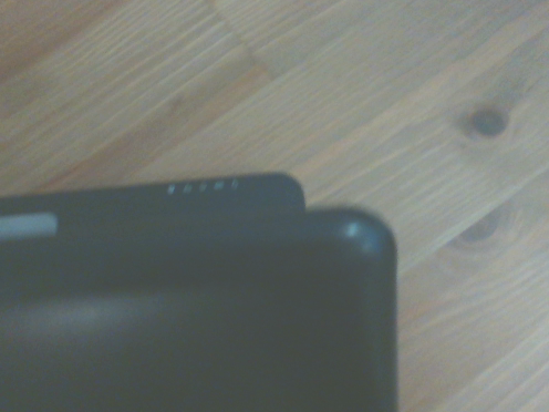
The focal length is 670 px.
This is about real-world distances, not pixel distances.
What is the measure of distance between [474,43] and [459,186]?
5.9 cm

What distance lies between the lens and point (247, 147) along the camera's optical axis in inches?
10.02

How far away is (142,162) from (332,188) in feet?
0.238

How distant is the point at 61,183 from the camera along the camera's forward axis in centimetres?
24.8

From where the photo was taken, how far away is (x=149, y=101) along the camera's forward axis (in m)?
0.256

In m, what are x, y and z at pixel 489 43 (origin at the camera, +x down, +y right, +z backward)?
(-0.065, 0.085, -0.268)

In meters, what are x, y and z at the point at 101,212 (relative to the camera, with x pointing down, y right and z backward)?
(0.002, -0.062, -0.239)

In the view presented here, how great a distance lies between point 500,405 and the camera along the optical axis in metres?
0.242

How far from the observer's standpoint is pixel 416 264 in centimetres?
25.0

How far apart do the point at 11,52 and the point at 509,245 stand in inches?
7.95

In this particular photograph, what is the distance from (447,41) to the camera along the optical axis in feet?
0.877

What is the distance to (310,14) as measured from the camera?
266 mm

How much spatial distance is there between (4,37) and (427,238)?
0.178m

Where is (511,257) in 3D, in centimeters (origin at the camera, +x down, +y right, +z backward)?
(1.9, 8.9, -25.2)

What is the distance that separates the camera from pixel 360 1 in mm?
268

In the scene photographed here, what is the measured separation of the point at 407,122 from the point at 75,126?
0.415 feet

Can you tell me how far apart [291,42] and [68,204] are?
105 millimetres

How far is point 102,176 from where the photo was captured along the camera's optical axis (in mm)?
249
